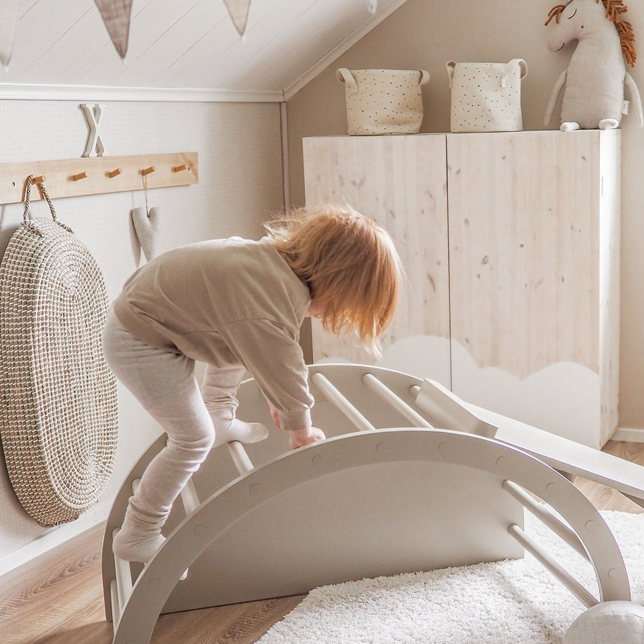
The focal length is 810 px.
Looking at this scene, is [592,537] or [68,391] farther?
[68,391]

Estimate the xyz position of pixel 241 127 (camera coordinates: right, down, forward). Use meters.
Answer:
(-0.30, -0.72, 2.98)

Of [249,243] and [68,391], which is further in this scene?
[68,391]

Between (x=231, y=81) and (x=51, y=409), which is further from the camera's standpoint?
(x=231, y=81)

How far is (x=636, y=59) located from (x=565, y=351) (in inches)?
39.2

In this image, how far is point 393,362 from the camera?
2.83m

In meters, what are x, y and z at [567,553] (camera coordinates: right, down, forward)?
(0.62, 0.59, 2.05)

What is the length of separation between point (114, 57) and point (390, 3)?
3.87 ft

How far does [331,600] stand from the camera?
1887mm

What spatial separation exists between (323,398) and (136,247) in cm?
83

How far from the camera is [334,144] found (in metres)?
2.75

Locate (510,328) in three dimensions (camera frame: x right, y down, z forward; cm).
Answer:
(62, 2, 264)

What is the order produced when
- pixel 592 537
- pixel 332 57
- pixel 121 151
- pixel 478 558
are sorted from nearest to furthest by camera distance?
pixel 592 537, pixel 478 558, pixel 121 151, pixel 332 57

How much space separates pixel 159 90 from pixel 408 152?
821 millimetres

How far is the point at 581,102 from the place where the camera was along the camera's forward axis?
2592mm

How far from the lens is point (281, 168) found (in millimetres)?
3248

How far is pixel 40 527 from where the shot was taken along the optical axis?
7.02 feet

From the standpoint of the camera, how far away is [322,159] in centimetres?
278

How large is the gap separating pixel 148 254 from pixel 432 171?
0.95 m

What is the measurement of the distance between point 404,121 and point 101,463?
4.92 feet

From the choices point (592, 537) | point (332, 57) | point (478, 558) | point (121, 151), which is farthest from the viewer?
point (332, 57)

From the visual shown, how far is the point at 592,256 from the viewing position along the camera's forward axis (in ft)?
8.16

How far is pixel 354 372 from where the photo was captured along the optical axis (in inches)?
79.5
